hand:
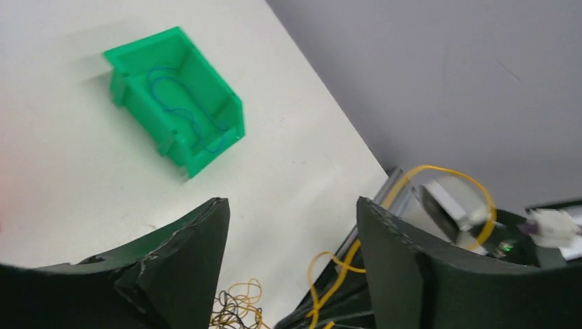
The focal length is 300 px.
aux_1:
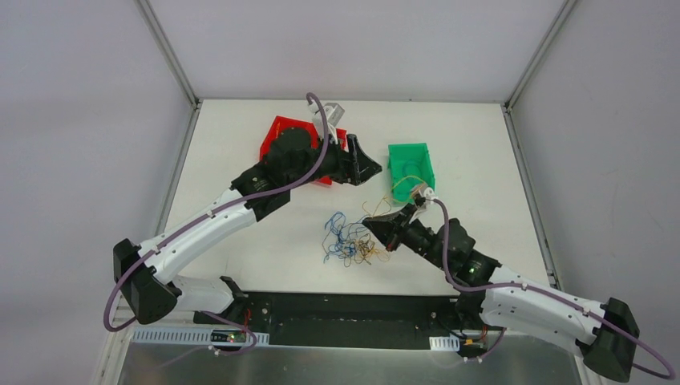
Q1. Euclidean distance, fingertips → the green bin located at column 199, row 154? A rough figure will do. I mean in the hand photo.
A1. It's 29 cm.

